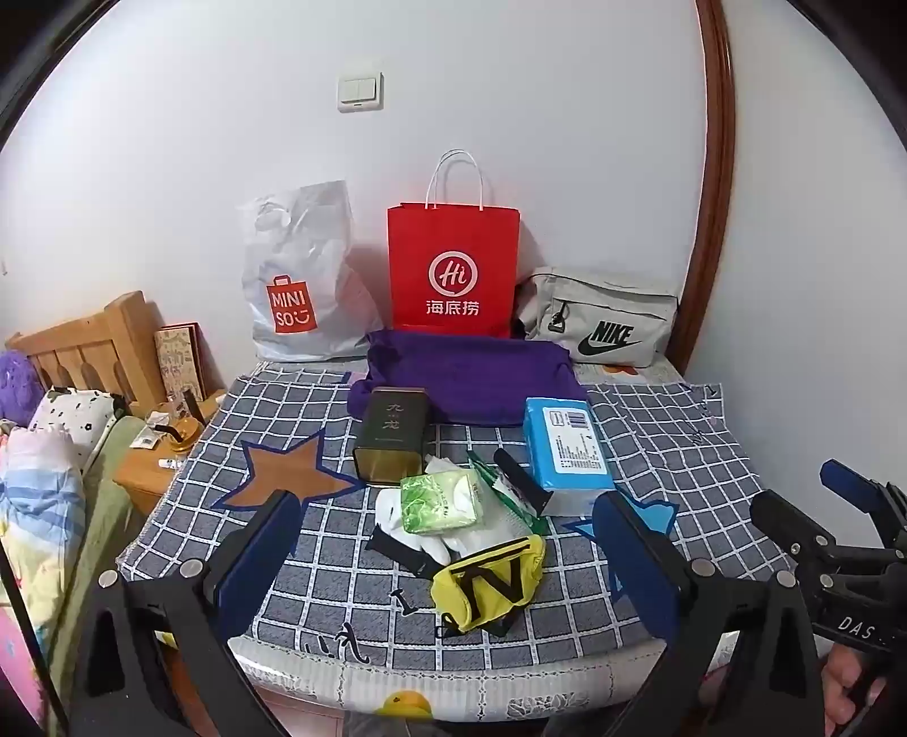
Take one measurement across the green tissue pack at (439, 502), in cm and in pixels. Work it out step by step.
True size ≈ 5.4 cm
Opposite edges: (436, 472), (443, 530)
Size in pixels = √((443 − 436)² + (530 − 472)²) = 58 px
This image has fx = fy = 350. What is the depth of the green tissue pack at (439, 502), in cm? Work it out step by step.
Distance from the camera = focal length × true size / size in pixels = 350 × 5.4 / 58 = 32.6 cm
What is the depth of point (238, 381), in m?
0.540
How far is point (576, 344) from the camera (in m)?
0.641
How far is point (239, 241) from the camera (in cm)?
63.3
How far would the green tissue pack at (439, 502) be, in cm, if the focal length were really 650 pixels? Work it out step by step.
Distance from the camera = focal length × true size / size in pixels = 650 × 5.4 / 58 = 60.5 cm
